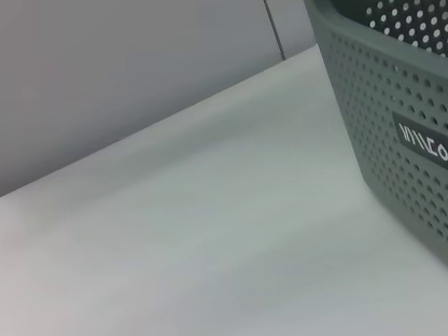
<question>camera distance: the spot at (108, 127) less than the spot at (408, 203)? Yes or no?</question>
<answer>no</answer>
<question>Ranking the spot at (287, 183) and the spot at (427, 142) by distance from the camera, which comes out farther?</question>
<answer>the spot at (287, 183)</answer>
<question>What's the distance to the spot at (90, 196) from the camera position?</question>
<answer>approximately 674 millimeters</answer>
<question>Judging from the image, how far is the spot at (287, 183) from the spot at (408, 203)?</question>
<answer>approximately 160 millimeters</answer>
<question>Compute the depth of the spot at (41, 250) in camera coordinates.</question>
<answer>approximately 615 millimeters</answer>
